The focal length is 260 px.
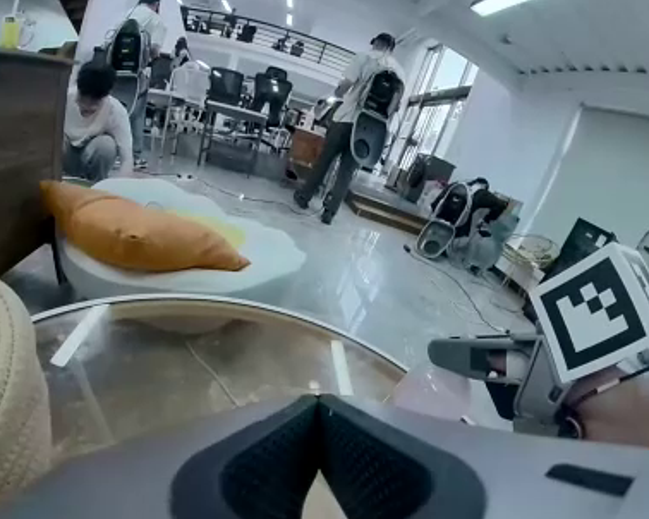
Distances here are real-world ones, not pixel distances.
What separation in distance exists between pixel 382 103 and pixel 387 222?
1492 millimetres

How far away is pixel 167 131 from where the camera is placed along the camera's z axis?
9.692 ft

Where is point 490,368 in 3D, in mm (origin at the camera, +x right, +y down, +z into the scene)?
(129, 83, 173)

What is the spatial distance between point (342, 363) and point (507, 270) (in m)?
3.393

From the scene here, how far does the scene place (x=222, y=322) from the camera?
309 millimetres

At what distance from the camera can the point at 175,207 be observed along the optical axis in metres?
1.003

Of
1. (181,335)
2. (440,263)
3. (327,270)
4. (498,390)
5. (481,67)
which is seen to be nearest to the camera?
(498,390)

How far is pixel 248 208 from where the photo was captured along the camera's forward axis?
6.553 ft

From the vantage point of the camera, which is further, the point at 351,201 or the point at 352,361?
the point at 351,201

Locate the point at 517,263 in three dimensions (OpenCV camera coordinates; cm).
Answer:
(216.3, 3.3, 254.5)

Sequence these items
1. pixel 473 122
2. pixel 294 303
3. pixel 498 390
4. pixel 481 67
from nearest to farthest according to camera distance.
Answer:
pixel 498 390 → pixel 294 303 → pixel 481 67 → pixel 473 122

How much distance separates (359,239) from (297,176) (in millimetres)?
1350

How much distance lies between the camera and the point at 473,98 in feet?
12.784

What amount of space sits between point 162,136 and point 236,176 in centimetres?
108.3

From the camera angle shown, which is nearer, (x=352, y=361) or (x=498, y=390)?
(x=498, y=390)

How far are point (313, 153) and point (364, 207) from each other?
2.954 ft

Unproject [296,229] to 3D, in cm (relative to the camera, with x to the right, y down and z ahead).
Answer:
(-21.4, -22.9, 194.6)

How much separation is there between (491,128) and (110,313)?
4.817 meters

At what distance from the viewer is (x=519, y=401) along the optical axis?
0.144 meters

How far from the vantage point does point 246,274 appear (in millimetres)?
681

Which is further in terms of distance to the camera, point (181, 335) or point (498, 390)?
point (181, 335)

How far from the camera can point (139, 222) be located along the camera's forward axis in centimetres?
39.2

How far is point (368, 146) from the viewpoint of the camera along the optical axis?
6.923 feet
